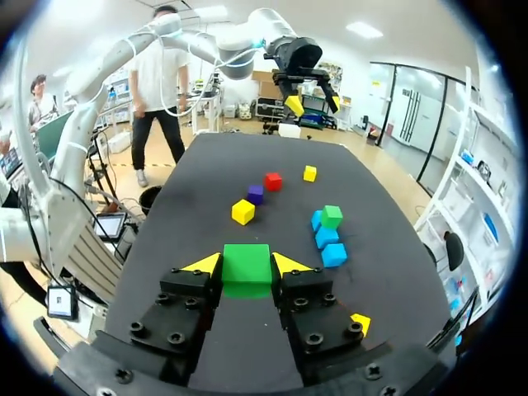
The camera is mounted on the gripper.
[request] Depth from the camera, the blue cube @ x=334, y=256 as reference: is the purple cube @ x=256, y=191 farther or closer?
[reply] farther
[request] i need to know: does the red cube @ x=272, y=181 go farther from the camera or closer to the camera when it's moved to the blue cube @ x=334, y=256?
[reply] closer
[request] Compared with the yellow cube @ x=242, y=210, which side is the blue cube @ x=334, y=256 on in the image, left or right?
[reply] right
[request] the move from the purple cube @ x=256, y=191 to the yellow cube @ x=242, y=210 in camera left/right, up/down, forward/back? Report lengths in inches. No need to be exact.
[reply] left 1 inch / down 1 inch / back 2 inches
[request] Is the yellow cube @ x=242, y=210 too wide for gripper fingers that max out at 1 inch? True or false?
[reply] true
